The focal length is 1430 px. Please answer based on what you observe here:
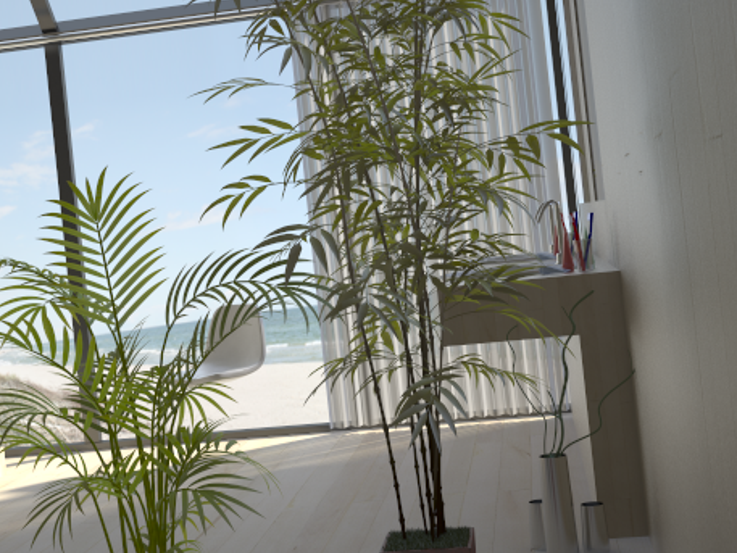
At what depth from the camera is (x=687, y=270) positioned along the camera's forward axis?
2422 millimetres

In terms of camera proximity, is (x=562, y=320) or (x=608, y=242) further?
(x=608, y=242)

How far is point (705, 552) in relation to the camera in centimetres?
264

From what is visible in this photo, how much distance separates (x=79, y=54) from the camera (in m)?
17.0

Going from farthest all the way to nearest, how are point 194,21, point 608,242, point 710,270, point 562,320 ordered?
point 194,21
point 608,242
point 562,320
point 710,270

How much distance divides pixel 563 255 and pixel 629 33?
1483mm

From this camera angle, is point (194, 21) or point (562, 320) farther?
point (194, 21)

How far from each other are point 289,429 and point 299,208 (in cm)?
1044

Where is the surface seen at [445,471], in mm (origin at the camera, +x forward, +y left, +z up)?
(5602, -295, -753)

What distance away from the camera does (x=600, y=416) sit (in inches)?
160

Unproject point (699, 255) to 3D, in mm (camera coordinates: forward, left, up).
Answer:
(2240, -506, 33)

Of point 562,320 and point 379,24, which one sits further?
point 562,320

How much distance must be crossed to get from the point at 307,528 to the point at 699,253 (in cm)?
278

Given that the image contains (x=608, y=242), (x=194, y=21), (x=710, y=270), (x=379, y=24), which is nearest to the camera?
(x=710, y=270)

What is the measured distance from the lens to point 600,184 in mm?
4808

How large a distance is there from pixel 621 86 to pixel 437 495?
41.4 inches

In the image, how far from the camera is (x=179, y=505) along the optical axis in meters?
5.40

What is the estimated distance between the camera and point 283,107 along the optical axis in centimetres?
1724

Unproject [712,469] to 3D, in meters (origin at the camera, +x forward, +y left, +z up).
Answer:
(2.39, -0.56, -0.31)

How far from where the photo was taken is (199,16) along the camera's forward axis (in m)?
6.81

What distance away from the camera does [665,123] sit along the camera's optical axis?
99.2 inches

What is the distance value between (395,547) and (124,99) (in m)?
14.5

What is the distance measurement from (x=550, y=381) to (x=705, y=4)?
495cm
